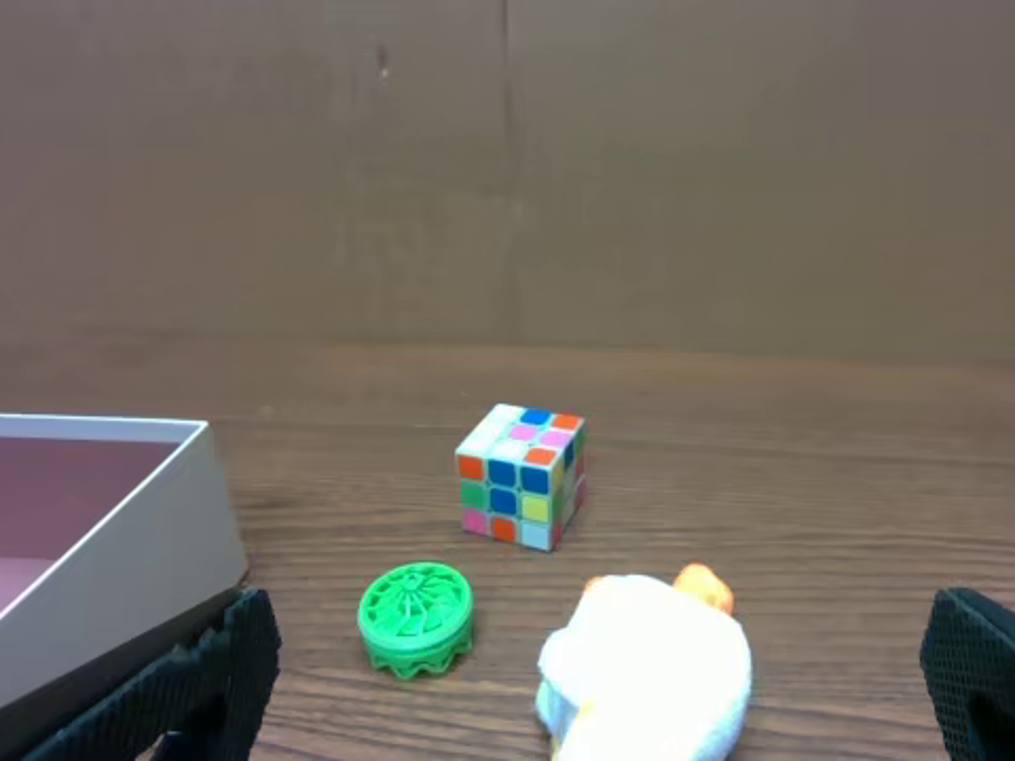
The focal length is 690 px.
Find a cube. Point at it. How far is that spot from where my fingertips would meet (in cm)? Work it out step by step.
Where the fingertips would meet: at (588, 629), depth: about 9.5 cm
Cube: at (523, 451), depth: about 37.4 cm
Forward = object depth - fingertip depth = 37.4 - 9.5 = 27.9 cm
Right of the fingertips: about -3.6 cm
Down from the fingertips: about 0.5 cm
Total distance = sqrt(forward^2 + right^2 + down^2) = sqrt(27.9^2 + (-3.6)^2 + 0.5^2) = 28.1 cm
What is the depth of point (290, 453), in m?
0.475
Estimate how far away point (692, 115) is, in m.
0.544
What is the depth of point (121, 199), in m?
0.605
